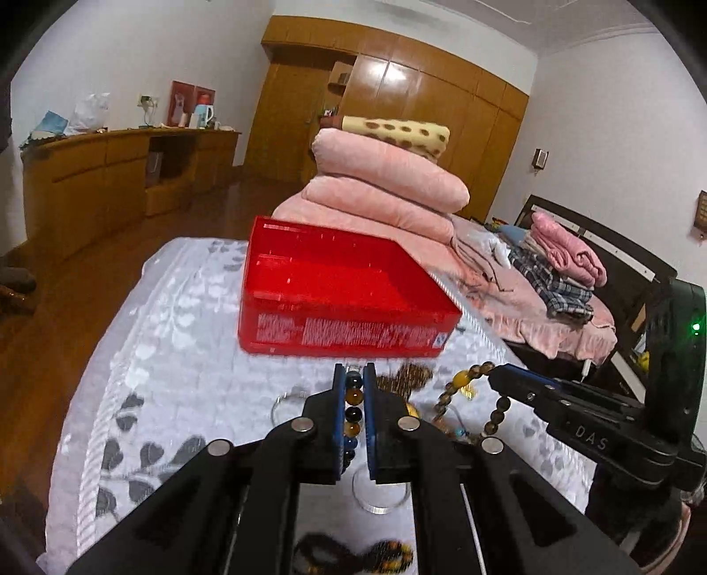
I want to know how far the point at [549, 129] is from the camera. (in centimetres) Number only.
202.9
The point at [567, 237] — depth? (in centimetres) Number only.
91.1
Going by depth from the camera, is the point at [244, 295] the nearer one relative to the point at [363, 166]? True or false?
true
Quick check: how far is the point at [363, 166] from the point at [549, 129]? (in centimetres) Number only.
290.0
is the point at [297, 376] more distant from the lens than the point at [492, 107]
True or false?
false
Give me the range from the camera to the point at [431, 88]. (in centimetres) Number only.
249.1
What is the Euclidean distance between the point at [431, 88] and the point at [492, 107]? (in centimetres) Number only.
85.8
